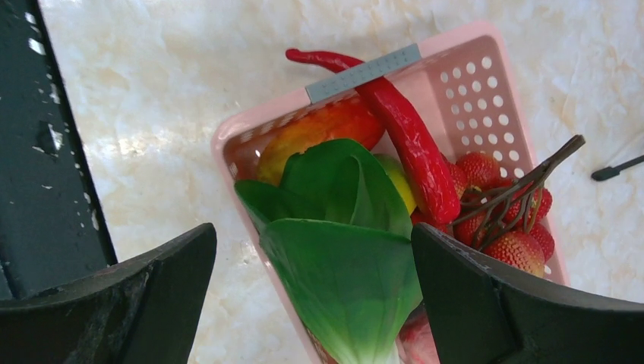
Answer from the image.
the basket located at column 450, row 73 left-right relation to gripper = right
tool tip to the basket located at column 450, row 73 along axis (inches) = 6.6
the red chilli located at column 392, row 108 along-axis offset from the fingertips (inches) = 3.8
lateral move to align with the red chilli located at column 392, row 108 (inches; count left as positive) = -2.0
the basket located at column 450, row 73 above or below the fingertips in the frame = above
